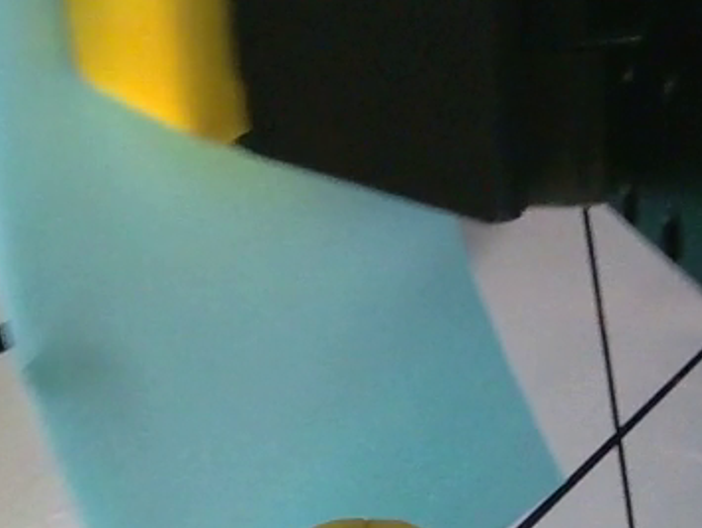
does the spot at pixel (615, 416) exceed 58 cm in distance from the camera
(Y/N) N
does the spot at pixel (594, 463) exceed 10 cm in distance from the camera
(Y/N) Y
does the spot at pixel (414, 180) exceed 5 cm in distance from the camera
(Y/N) Y
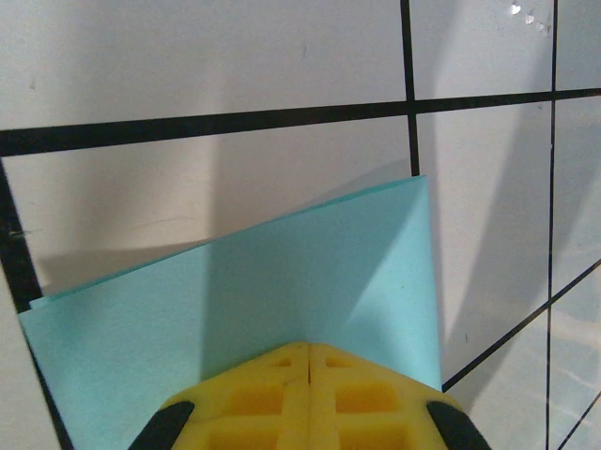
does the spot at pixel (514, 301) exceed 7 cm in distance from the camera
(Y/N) Y
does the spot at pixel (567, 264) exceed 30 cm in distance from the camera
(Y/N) N
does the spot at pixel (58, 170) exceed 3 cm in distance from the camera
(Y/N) Y
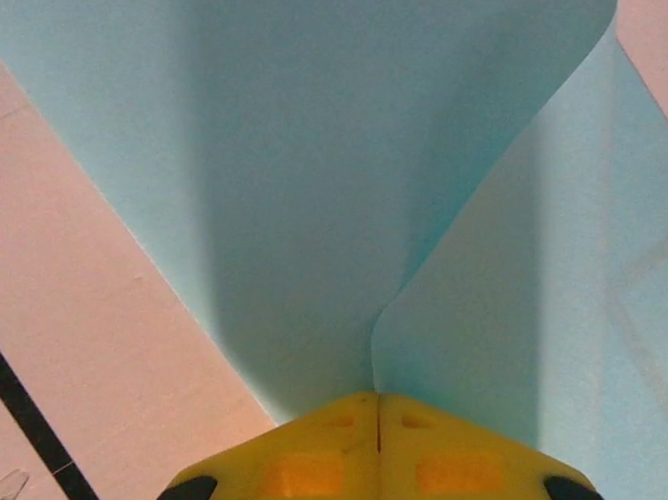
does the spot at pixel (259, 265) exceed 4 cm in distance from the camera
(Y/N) Y
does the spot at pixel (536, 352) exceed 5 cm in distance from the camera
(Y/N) Y
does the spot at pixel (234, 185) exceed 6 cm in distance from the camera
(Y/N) Y
